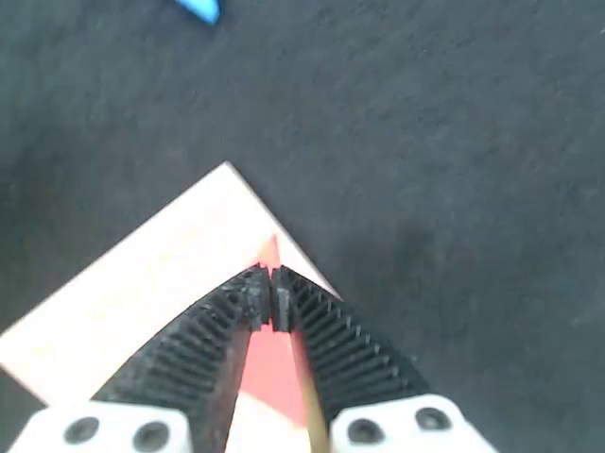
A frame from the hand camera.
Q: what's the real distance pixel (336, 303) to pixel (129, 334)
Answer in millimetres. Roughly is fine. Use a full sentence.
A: The estimated distance from pixel (129, 334) to pixel (336, 303) is 101 mm.
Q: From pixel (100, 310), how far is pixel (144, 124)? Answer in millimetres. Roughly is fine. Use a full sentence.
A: A string stretched from pixel (100, 310) to pixel (144, 124) would measure 75 mm.
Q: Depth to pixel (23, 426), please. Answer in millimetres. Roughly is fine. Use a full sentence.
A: Looking through the camera, pixel (23, 426) is about 184 mm away.
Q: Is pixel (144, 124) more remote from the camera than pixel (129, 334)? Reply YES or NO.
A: NO
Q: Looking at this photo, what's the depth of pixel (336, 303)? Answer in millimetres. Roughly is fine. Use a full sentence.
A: In camera coordinates, pixel (336, 303) has a depth of 113 mm.
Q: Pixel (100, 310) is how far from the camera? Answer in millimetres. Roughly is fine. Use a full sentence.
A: Seen from the camera, pixel (100, 310) lies at a depth of 168 mm.
